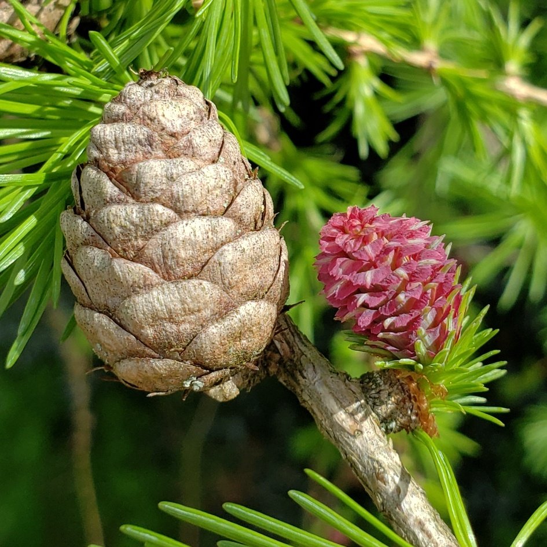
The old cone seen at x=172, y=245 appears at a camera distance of 7.5 centimeters.
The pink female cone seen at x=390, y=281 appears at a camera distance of 8.2 centimeters.
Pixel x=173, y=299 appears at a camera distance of 7.5 centimeters.
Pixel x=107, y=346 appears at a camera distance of 7.8 centimeters.
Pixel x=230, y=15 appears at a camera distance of 9.1 centimeters.
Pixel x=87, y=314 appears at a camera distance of 7.8 centimeters.
